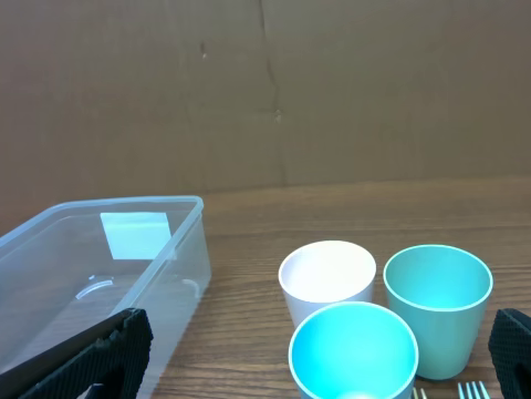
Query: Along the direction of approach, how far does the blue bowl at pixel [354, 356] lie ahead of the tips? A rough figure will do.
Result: 11 cm
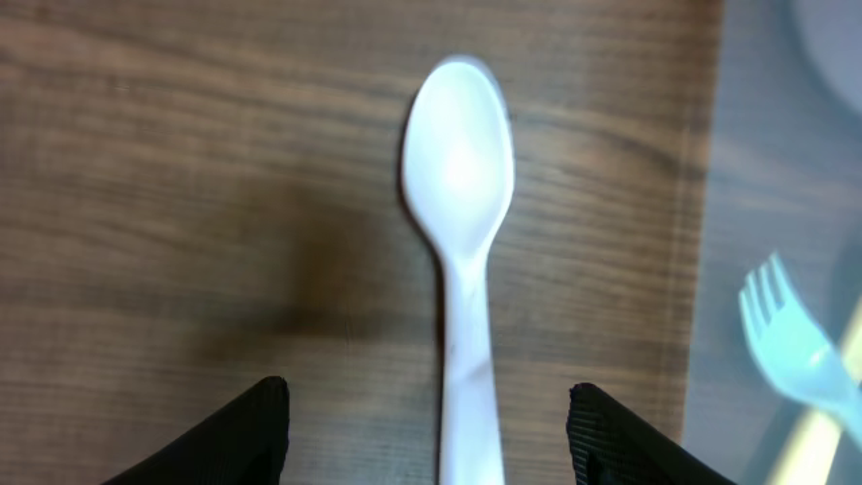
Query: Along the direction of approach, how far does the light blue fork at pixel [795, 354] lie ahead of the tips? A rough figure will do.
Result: 5 cm
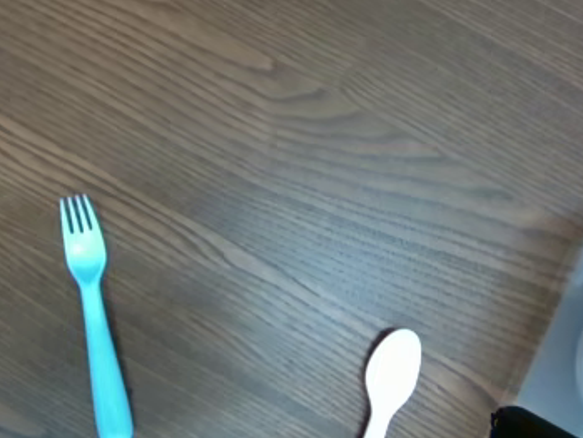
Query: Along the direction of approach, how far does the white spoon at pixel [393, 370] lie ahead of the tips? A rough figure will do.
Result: 20 cm
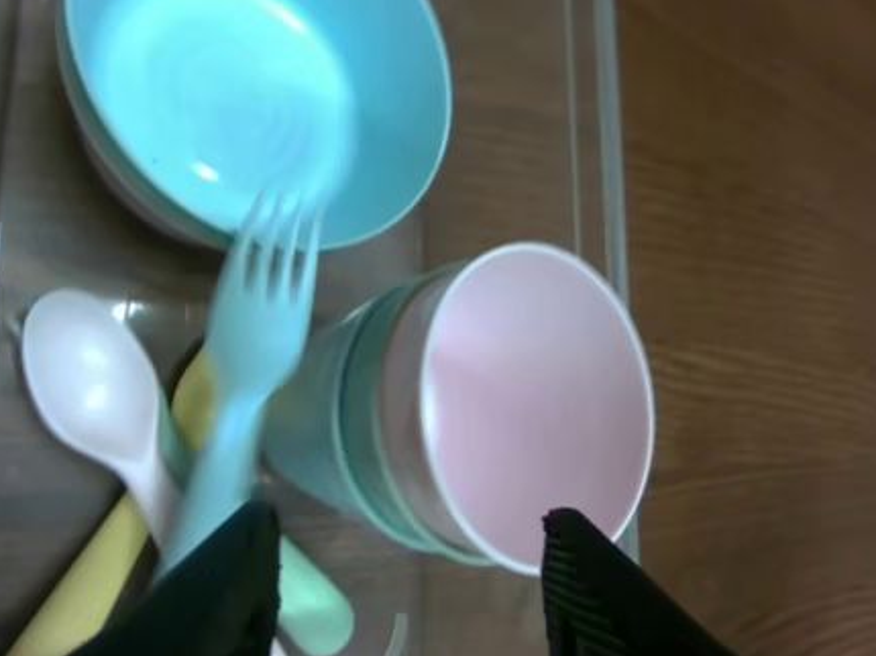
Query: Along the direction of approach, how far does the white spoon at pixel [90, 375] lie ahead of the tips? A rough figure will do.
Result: 9 cm
